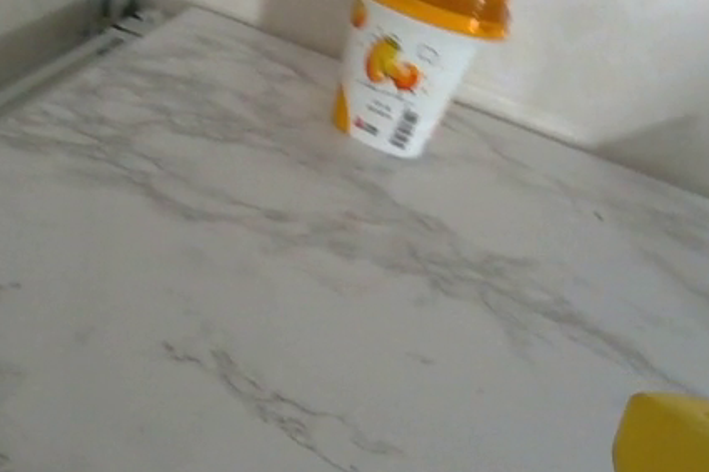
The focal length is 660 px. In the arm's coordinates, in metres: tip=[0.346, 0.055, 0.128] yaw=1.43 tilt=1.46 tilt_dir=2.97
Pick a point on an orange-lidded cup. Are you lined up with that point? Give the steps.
Orange-lidded cup: at (417, 65)
Where the gripper would land if it went straight down: below the image
Offset right in the image ≈ 0.085 m
Offset up in the image ≈ 0.291 m
Image right, in the arm's axes = (cos(yaw), sin(yaw)) = (cos(1.43), sin(1.43)) = (0.140, 0.990)
Image up, in the arm's axes = (-sin(yaw), cos(yaw)) = (-0.990, 0.140)
Move = offset right × image right + offset up × image up = 0.085 × (0.140, 0.990) + 0.291 × (-0.990, 0.140) = (-0.276, 0.125) m
Goal = tip + move = (0.346, 0.055) + (-0.276, 0.125) = (0.070, 0.180) m
Distance to move = √((-0.276)² + 0.125²) = 0.303 m
Lined up (within 0.02 m)? 0.303 ≥ 0.02, so no
